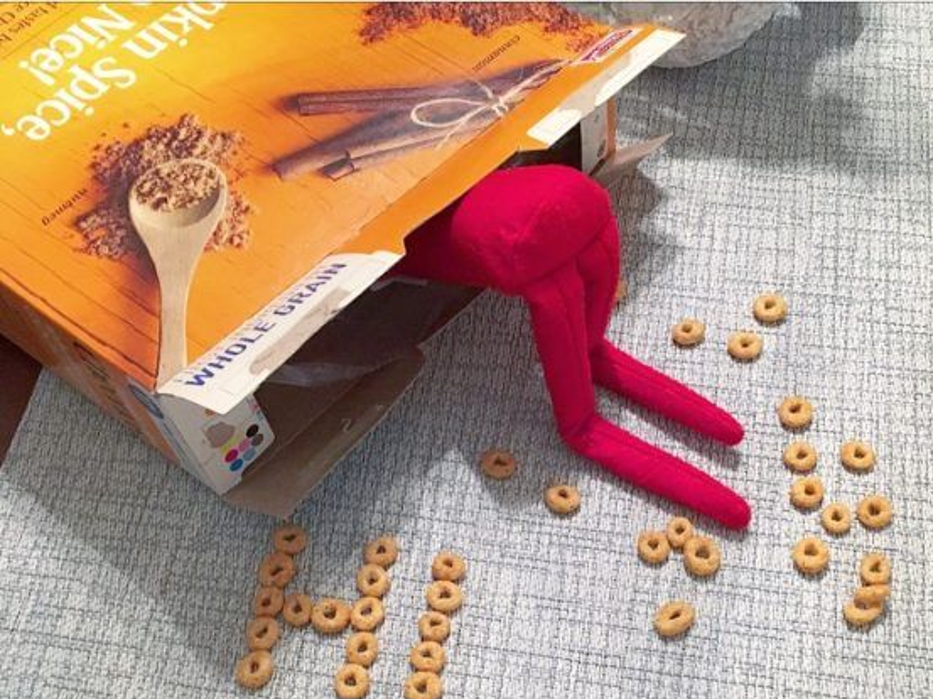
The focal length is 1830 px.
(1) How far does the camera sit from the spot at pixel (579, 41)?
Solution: 0.650 m.
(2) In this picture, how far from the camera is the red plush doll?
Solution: 0.622 m.
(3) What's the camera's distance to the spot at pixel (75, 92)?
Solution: 0.623 m.
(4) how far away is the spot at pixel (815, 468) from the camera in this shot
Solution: 0.654 m.
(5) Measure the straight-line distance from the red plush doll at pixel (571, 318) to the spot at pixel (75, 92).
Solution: 0.186 m.
